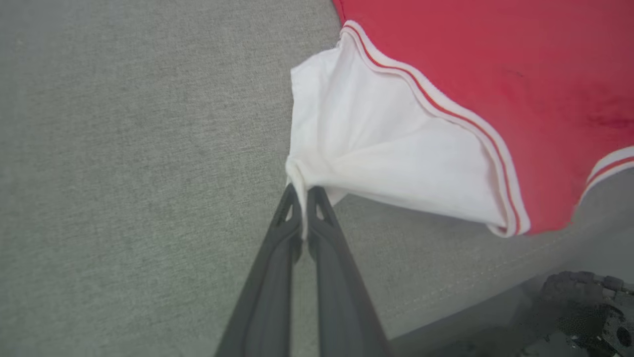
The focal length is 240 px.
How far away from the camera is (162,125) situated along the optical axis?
0.486 ft

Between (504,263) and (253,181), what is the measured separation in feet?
0.531

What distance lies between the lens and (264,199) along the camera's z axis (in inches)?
5.55

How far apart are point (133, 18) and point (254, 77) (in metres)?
0.113

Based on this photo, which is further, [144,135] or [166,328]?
[144,135]

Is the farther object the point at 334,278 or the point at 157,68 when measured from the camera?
the point at 157,68

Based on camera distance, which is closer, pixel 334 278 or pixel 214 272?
pixel 334 278

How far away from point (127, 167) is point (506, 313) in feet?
0.808

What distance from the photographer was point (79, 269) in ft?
0.401

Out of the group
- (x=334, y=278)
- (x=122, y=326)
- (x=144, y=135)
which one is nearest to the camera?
(x=334, y=278)

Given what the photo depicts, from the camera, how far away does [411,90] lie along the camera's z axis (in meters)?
0.150

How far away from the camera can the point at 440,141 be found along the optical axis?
0.134 metres

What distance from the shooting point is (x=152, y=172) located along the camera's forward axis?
0.140 m

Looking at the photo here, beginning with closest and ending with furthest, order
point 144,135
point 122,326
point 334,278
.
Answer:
1. point 334,278
2. point 122,326
3. point 144,135

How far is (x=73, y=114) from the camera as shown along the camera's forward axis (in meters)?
0.147

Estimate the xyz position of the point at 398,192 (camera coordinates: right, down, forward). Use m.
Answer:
(0.043, 0.011, 0.124)

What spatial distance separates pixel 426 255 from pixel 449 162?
56mm

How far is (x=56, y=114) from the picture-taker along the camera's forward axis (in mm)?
147

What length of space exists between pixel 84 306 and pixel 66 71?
0.154 m

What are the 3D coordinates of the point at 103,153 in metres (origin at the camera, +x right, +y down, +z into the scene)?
(-0.126, -0.010, 0.141)

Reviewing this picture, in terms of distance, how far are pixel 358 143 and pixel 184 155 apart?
0.102 meters

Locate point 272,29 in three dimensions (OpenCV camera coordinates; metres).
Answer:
(-0.032, -0.106, 0.180)

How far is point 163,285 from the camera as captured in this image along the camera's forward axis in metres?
0.124
